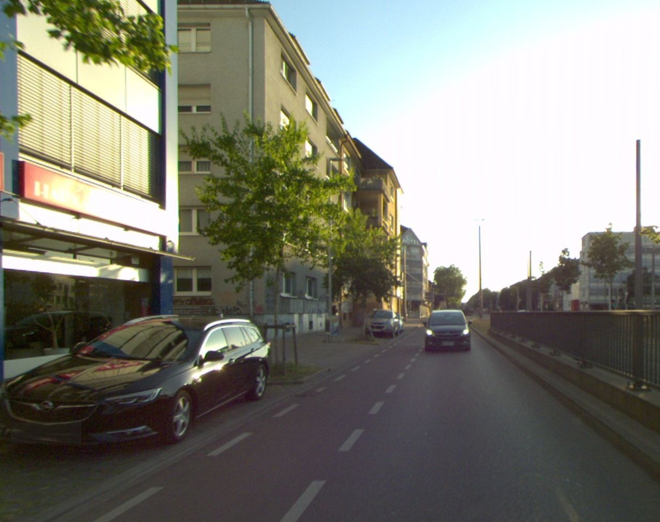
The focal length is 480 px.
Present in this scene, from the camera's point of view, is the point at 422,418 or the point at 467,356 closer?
the point at 422,418

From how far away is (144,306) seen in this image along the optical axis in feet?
50.3

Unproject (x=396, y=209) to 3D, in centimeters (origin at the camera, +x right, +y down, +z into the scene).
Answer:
(752, -539, 5214)

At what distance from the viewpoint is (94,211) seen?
12790 millimetres

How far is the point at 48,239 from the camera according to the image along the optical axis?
42.1 feet

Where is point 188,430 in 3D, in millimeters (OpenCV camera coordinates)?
(-1758, 2247, 6712)

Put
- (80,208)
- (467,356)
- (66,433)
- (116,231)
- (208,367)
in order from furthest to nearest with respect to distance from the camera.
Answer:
1. (467,356)
2. (116,231)
3. (80,208)
4. (208,367)
5. (66,433)

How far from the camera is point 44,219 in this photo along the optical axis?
38.3 feet

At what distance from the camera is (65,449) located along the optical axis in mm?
5531

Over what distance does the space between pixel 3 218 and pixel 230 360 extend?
546 centimetres

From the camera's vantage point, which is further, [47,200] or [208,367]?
[47,200]

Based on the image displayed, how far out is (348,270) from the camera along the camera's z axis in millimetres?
24364

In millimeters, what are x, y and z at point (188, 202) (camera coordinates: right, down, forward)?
(-5980, -2461, 24442)

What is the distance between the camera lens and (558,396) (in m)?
7.31

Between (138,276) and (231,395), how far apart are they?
6.74m

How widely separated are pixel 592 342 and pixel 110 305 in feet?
44.0

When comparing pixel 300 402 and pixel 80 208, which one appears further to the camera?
pixel 80 208

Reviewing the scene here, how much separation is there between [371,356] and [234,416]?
411 inches

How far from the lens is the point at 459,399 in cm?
855

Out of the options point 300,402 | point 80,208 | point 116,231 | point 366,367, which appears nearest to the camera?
point 300,402

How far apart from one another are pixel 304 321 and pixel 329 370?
14482 millimetres

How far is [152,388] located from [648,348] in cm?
588

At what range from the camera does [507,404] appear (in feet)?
25.3
